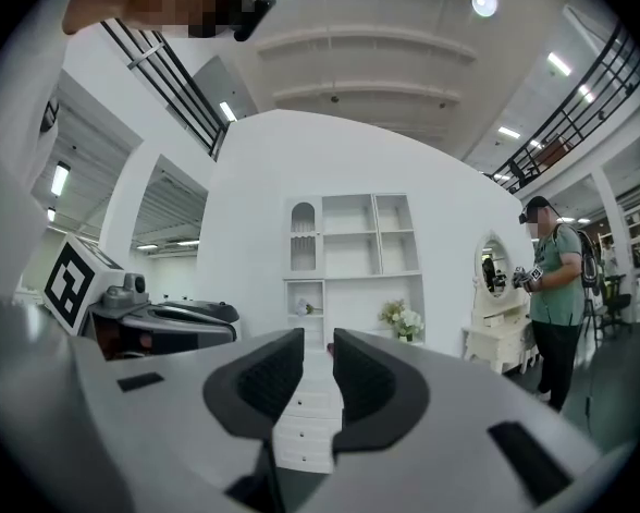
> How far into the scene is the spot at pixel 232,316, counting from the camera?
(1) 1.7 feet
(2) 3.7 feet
2
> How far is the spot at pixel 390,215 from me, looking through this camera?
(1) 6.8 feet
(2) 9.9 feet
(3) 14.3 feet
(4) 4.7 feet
4
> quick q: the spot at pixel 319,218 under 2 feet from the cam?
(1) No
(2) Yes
1
